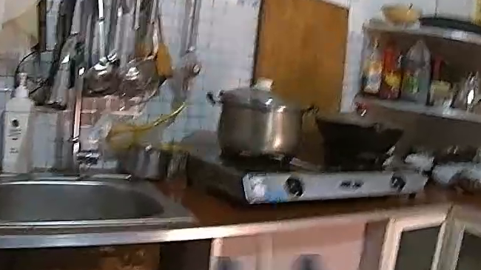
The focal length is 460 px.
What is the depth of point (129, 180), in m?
1.258
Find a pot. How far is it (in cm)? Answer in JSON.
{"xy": [258, 123], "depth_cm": 122.1}
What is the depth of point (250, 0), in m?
1.562
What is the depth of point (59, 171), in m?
1.251
